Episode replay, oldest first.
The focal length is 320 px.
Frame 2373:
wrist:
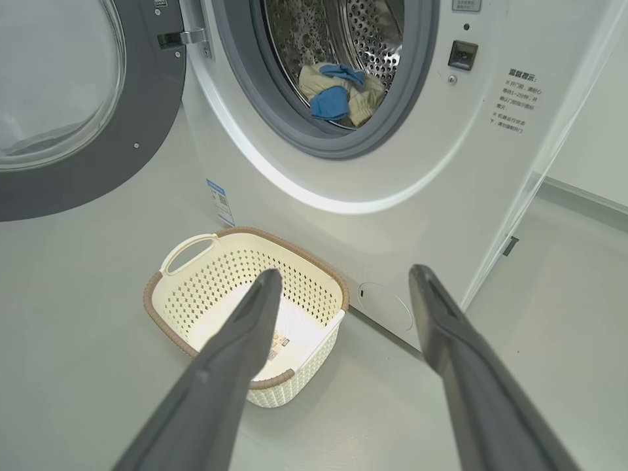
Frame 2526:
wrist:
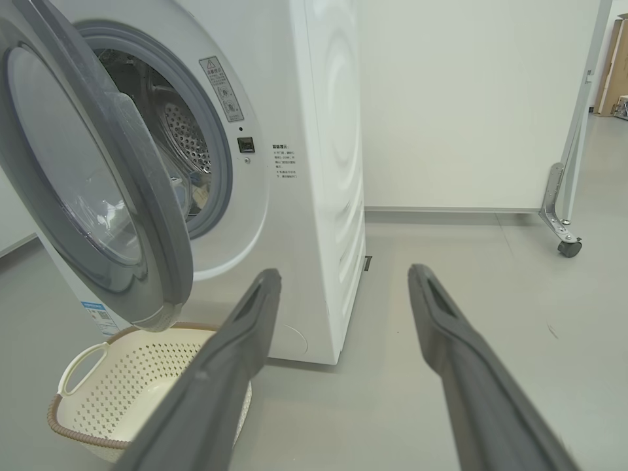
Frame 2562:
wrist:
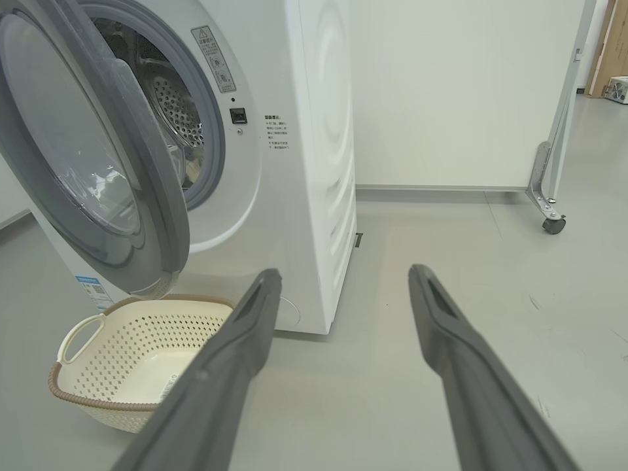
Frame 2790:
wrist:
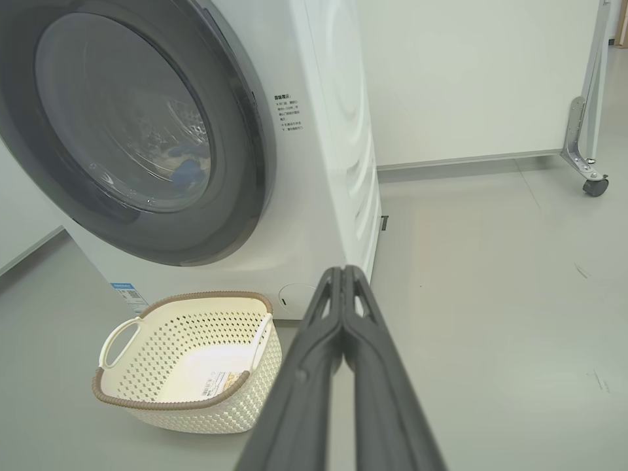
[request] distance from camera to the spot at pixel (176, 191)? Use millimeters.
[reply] approximately 626 mm
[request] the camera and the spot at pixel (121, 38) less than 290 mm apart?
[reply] no
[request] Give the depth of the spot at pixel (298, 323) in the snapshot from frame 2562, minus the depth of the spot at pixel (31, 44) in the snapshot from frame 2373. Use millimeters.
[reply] 284 mm
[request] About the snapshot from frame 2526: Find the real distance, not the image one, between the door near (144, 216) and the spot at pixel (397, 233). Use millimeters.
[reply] approximately 925 mm
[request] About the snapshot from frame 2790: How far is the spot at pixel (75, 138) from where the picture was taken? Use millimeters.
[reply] approximately 574 mm
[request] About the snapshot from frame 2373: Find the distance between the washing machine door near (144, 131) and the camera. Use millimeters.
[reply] approximately 526 mm
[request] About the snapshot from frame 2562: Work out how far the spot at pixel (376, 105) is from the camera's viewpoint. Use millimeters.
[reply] approximately 1040 mm
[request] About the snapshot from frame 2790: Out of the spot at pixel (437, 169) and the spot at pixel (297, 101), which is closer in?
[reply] the spot at pixel (297, 101)
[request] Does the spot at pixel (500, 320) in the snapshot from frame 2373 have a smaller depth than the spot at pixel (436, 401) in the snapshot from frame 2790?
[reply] no
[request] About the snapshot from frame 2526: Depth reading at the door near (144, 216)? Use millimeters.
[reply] approximately 322 mm
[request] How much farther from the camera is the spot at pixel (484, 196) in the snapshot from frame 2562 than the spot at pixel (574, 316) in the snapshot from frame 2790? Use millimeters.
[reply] 601 mm
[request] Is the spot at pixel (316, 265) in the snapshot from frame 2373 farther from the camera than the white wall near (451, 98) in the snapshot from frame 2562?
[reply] no
